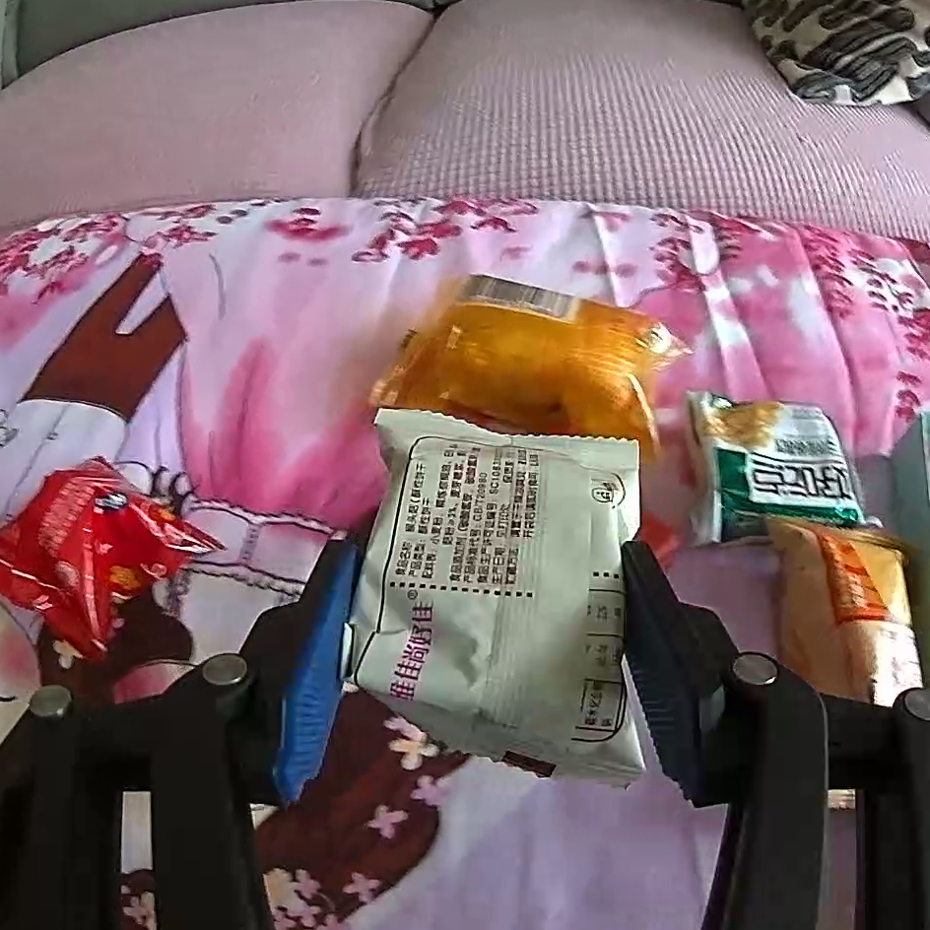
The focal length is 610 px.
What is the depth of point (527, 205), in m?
0.34
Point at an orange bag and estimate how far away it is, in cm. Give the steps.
Position in the image: (520, 357)
Edge pixels: (410, 337), (651, 381)
Size in pixels = sqrt((651 - 410)^2 + (381 - 337)^2) = 245 px
Actual size: about 9.2 cm
Distance = focal length * actual size / size in pixels = 610 * 9.2 / 245 = 22.9 cm
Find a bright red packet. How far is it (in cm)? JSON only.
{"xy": [88, 543], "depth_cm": 15.6}
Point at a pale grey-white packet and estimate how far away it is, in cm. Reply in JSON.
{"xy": [487, 601], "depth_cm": 10.4}
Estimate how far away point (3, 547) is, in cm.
15.0
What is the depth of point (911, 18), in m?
0.35
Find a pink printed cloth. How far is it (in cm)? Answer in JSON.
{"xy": [208, 348], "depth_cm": 25.8}
